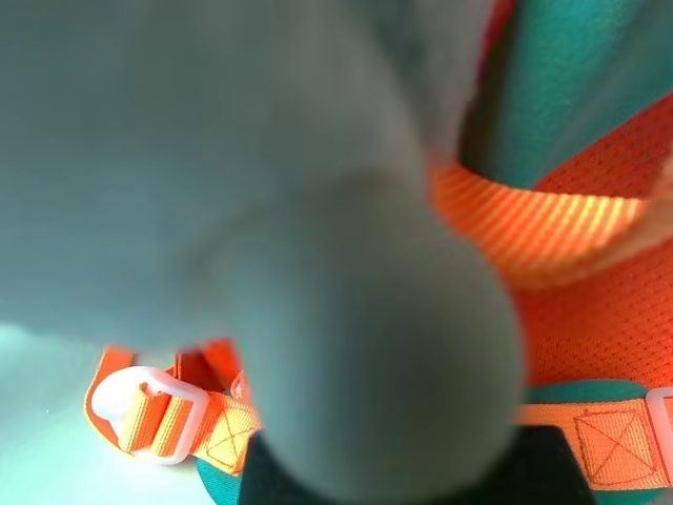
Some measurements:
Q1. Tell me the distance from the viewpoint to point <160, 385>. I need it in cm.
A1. Somewhere near 12.1 centimeters.

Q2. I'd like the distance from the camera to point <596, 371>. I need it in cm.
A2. Somewhere near 9.3 centimeters.

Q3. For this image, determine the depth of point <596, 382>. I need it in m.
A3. Approximately 0.093 meters.

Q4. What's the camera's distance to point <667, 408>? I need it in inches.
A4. The camera is 3.5 inches from point <667, 408>.

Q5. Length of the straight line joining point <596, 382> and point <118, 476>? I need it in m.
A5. It's about 0.205 meters.

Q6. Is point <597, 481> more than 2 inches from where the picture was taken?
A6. Yes

